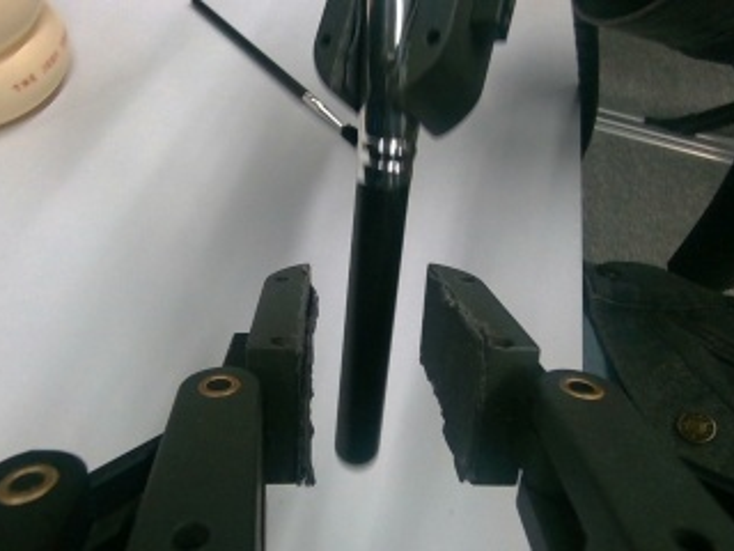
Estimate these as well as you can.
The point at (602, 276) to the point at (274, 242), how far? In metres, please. 0.238 m
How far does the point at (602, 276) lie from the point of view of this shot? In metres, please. 0.349 m
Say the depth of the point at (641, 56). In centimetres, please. 145.7 cm
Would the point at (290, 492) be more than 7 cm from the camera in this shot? Yes
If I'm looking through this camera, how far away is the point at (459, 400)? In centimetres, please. 8.6 cm
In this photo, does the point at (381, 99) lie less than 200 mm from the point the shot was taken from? Yes
